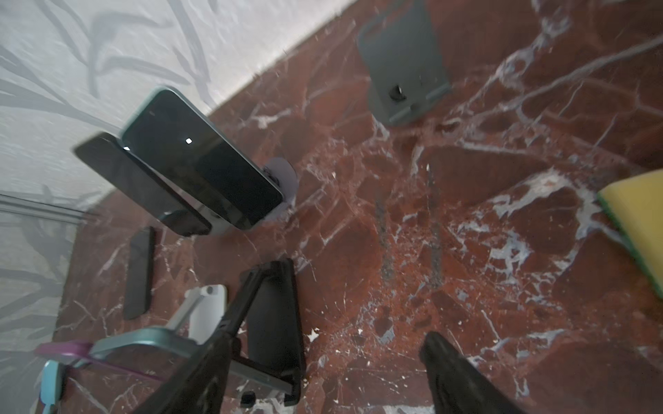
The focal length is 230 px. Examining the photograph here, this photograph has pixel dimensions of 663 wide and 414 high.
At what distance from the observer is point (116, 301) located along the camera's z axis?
0.45m

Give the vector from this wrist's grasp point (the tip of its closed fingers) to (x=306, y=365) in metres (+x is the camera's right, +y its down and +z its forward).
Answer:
(-0.016, 0.098, 0.142)

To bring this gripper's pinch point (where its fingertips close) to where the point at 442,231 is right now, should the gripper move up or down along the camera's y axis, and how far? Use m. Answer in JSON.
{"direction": "up", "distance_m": 0.031}

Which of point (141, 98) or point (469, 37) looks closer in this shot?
point (469, 37)

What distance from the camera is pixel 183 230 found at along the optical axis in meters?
0.32

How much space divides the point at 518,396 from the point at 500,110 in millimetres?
211

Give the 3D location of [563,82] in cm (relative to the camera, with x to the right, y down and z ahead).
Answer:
(19.8, -9.7, 19.2)

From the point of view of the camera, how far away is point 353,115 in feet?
0.94

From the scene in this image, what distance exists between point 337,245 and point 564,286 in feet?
0.58

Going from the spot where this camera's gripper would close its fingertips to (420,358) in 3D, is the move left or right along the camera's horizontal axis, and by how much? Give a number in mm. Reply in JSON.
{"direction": "right", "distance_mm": 81}

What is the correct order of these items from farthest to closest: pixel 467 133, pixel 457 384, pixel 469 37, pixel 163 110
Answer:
pixel 469 37 > pixel 467 133 > pixel 163 110 > pixel 457 384

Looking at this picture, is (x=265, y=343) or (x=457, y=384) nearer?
(x=457, y=384)

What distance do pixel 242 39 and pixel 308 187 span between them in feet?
0.95

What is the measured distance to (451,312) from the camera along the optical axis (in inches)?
7.45

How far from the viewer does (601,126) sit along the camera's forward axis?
174 mm

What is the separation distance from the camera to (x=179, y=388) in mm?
66

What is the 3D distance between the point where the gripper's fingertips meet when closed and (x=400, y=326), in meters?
0.14

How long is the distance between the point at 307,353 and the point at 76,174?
724 mm

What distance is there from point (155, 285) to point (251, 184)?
0.30m

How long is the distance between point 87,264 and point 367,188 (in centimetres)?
69.8

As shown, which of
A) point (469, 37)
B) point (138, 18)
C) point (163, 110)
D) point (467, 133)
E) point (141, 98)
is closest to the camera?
point (163, 110)

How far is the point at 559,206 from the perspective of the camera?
0.571 feet

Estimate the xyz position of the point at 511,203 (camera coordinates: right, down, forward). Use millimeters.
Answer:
(153, -4, 188)

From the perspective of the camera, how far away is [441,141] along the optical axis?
0.23m

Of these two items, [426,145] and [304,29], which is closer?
[426,145]

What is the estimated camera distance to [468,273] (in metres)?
0.19

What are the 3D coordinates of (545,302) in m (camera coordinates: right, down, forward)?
(0.157, 0.062, 0.165)
